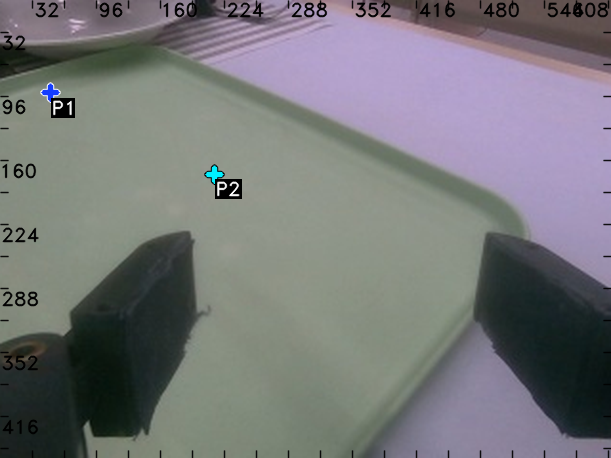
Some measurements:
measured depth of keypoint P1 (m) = 0.336
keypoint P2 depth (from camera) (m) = 0.263
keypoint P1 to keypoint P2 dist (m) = 0.187
